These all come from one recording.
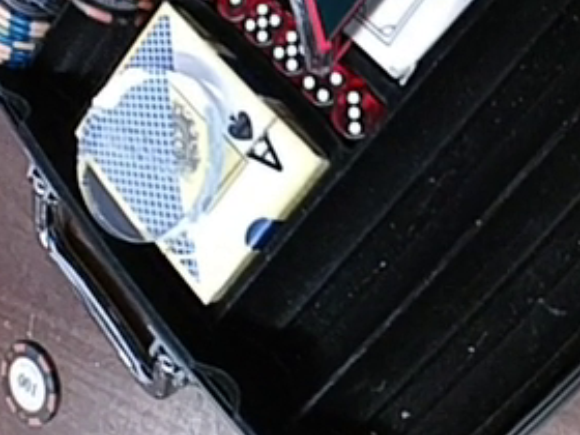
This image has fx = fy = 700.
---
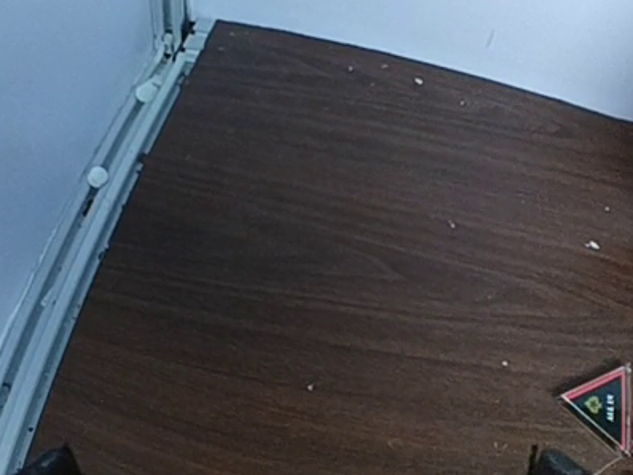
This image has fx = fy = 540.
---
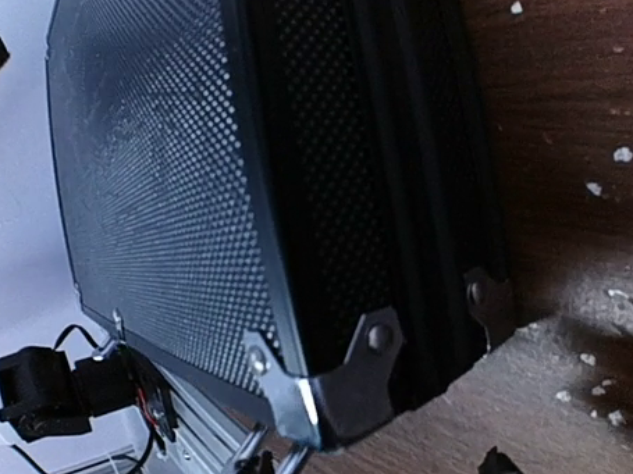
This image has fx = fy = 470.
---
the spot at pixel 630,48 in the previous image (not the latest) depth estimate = 44.1 centimeters
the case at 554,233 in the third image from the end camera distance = 20.4 centimeters
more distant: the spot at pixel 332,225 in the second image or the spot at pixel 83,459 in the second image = the spot at pixel 332,225 in the second image
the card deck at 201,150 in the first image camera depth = 23.7 centimeters
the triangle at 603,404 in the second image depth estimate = 32.3 centimeters
